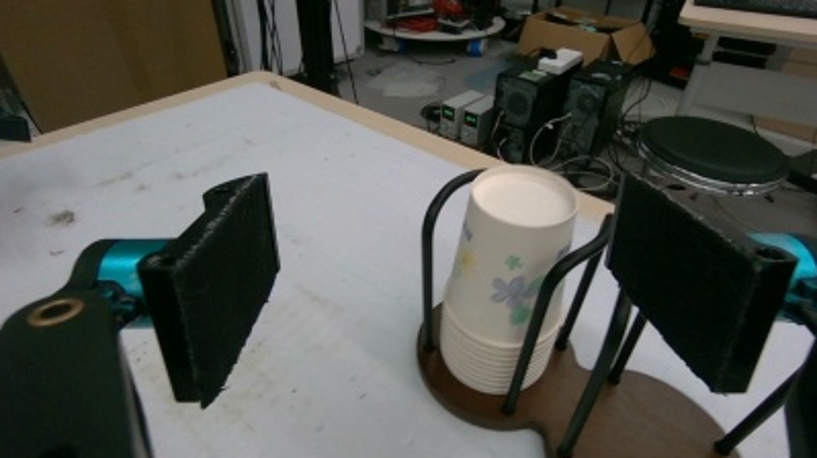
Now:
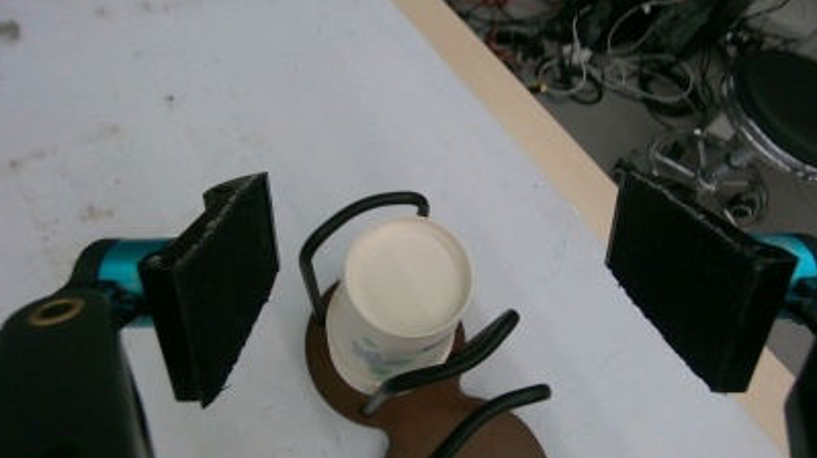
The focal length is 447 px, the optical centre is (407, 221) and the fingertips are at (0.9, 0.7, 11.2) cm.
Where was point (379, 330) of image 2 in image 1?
[521, 227]
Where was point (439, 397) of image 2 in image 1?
[563, 375]
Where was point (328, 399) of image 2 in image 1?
[466, 415]
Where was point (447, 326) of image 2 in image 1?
[569, 216]
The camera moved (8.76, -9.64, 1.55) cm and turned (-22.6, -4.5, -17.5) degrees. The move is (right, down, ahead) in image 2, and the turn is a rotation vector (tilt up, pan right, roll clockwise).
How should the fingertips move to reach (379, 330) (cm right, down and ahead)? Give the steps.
Match in image 1: (521, 227)
Lens distortion: small
Without the rotation = (521, 227) rotated by (22.6, 4.5, 17.5) degrees = (588, 87)
Shift in y = 87 − 330 = -243 px
Pixels from centre = 87 − 221 = -134 px
Depth = (focal length × move down − pixels from centre × move ahead) / shift = (447 × (-9.64) − (-134) × 1.55) / (-243) = (-4309.08 − (-207.7)) / (-243) = -4101.38 / (-243) = 16.9 cm
Right of the camera = (x − centre x) × depth / focal length = (379 − 407) × 16.9 / 447 = -1.1 cm
Down from the camera = (y − centre y) × depth / focal length = (330 − 221) × 16.9 / 447 = 4.1 cm
From the fingertips = (right, down, depth) − fingertips = (-1.1, 4.1, 16.9) − (0.9, 0.7, 11.2) = (-2.0, 3.4, 5.7) cm
Would the fingertips close on that exact spot? no
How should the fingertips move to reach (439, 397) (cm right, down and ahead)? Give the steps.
Match in image 1: (563, 375)
Lens distortion: small
Without the rotation = (563, 375) rotated by (22.6, 4.5, 17.5) degrees = (565, 240)
Shift in y = 240 − 397 = -157 px
Pixels from centre = 240 − 221 = 19 px
Depth = (focal length × move down − pixels from centre × move ahead) / shift = (447 × (-9.64) − 19 × 1.55) / (-157) = (-4309.08 − 29.45) / (-157) = -4338.53 / (-157) = 27.6 cm
Right of the camera = (x − centre x) × depth / focal length = (439 − 407) × 27.6 / 447 = 2.0 cm
Down from the camera = (y − centre y) × depth / focal length = (397 − 221) × 27.6 / 447 = 10.9 cm
From the fingertips = (right, down, depth) − fingertips = (2.0, 10.9, 27.6) − (0.9, 0.7, 11.2) = (1.1, 10.2, 16.4) cm
Would the fingertips close on that exact spot? no
